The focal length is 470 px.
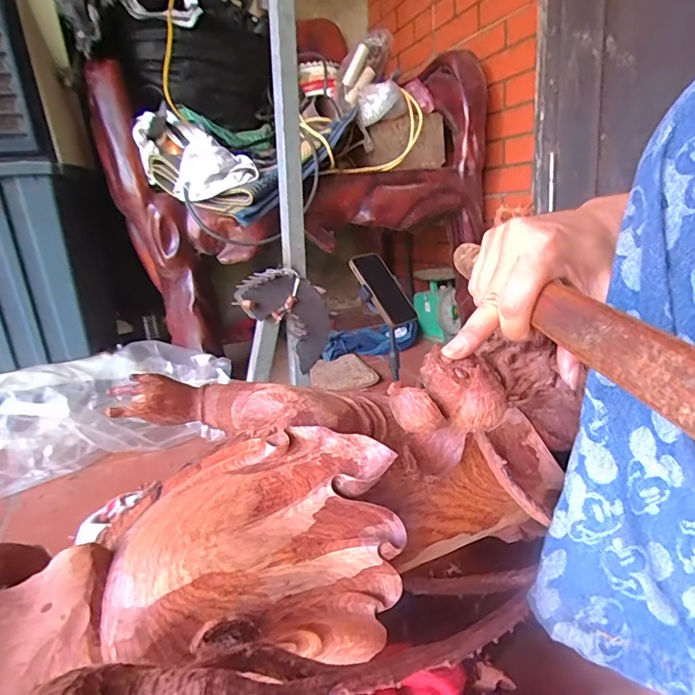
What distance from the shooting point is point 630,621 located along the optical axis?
26.7 centimetres

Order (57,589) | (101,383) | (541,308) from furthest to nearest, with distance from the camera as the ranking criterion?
(101,383)
(541,308)
(57,589)

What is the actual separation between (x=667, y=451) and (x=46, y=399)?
0.828 meters

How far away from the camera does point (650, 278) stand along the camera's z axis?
0.800 feet

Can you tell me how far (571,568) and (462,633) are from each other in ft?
0.248

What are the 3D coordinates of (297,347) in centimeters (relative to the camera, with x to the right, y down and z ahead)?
(-7.0, 0.0, 64.7)

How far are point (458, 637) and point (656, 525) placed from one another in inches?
5.08

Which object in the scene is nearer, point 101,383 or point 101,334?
point 101,383

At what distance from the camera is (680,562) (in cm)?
26.2

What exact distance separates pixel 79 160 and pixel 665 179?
0.995m

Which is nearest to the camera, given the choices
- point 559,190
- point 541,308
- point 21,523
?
point 541,308

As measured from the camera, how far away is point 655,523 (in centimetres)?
26.6

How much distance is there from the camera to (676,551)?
0.262 metres

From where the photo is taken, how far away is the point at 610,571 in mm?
268

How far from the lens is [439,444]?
28.6 centimetres

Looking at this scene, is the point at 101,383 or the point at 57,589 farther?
the point at 101,383

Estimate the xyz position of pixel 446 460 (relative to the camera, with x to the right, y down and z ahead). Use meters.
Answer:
(0.060, 0.068, 0.282)

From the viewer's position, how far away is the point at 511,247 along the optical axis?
0.280m

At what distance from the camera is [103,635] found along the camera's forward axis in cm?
16.6

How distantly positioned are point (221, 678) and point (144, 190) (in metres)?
0.973

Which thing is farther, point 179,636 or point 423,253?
point 423,253

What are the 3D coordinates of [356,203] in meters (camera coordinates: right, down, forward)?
(0.020, -0.311, 1.007)

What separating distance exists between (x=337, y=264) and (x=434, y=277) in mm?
450
